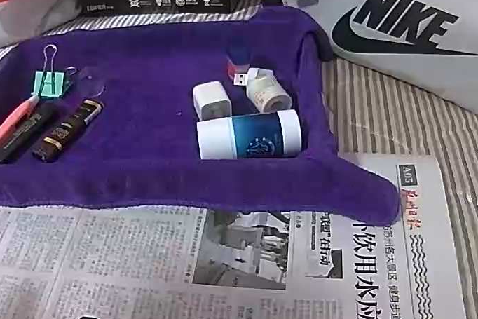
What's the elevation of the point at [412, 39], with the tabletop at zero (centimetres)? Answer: 5.8 centimetres
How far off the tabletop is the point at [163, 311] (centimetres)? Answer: 0.0 centimetres
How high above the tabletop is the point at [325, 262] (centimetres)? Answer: 0.0 centimetres
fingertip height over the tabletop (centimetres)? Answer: 12.1 centimetres
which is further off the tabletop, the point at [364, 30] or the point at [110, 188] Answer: the point at [364, 30]
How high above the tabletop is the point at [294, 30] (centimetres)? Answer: 3.7 centimetres
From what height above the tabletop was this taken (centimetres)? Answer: 24.4 centimetres
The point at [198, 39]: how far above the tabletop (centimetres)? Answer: 2.4 centimetres
